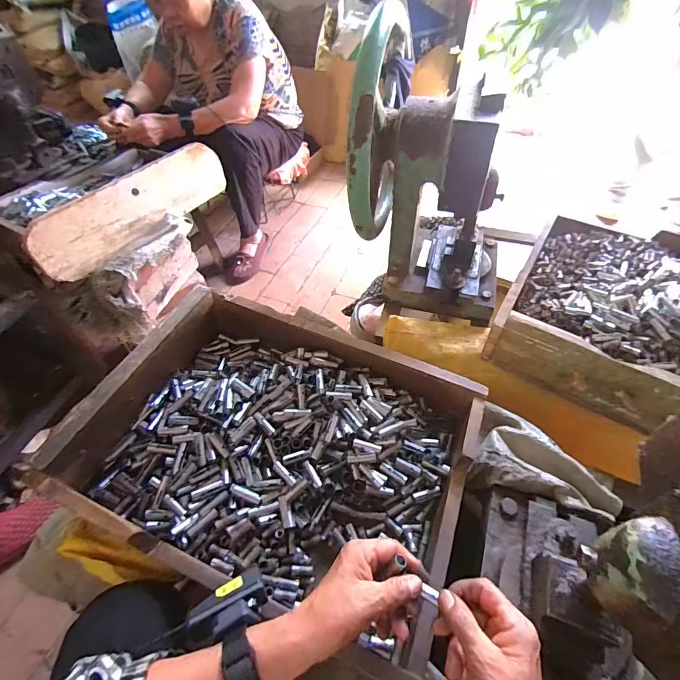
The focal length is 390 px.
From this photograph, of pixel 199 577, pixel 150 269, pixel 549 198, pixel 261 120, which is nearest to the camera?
pixel 199 577

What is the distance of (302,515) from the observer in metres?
0.49

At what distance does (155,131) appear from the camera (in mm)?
1049

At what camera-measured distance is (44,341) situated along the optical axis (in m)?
0.92

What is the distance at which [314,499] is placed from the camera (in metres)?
0.51

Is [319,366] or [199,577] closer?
[199,577]

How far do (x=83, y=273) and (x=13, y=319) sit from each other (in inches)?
6.19

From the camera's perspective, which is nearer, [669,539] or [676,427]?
[669,539]

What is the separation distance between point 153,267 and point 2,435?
0.55 m

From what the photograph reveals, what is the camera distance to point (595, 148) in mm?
1605

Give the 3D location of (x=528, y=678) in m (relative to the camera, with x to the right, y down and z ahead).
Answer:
(0.148, 0.263, 0.325)

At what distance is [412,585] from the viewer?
386 mm

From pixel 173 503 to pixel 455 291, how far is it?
0.57 meters

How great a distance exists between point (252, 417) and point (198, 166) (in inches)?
31.07

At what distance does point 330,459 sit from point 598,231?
0.77m

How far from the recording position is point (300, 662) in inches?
13.74

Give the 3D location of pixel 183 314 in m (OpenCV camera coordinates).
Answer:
(-0.226, -0.039, 0.561)

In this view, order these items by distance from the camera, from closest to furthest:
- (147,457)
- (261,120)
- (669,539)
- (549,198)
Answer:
1. (669,539)
2. (147,457)
3. (261,120)
4. (549,198)

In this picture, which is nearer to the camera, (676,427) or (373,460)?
(676,427)

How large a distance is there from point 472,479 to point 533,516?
7.9 centimetres

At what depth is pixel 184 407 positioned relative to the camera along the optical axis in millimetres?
538

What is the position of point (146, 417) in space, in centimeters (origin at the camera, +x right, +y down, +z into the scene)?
(-27.1, 10.5, 55.6)

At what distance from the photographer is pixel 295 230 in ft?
5.26
